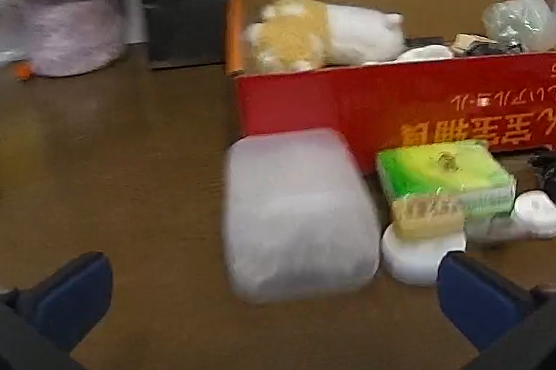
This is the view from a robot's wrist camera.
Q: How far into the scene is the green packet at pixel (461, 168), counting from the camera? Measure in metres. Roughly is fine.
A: 0.28
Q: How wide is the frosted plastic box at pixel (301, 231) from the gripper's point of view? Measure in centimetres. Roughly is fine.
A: 6
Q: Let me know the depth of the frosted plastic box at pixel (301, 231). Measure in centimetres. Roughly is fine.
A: 23
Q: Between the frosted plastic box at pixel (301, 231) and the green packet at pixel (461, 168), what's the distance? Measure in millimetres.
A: 105
